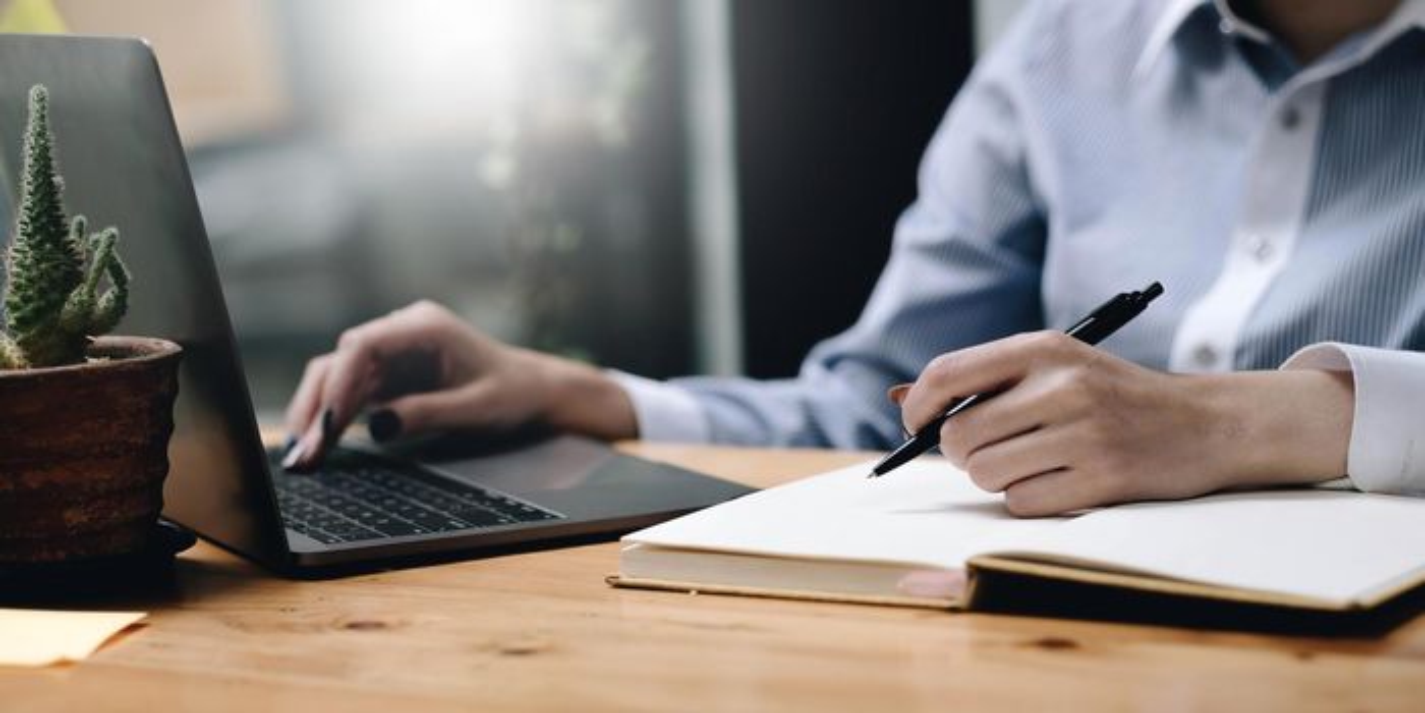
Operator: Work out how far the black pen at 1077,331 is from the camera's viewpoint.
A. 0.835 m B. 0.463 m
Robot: A.
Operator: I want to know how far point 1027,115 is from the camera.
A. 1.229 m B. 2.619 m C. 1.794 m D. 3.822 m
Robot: A.
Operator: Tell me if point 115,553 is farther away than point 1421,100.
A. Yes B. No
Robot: B.
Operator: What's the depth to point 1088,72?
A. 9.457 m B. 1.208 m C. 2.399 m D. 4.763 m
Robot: B.
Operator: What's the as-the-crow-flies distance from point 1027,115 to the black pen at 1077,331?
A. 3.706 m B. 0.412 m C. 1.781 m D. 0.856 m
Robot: B.
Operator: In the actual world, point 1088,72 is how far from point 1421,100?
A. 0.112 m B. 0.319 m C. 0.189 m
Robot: C.
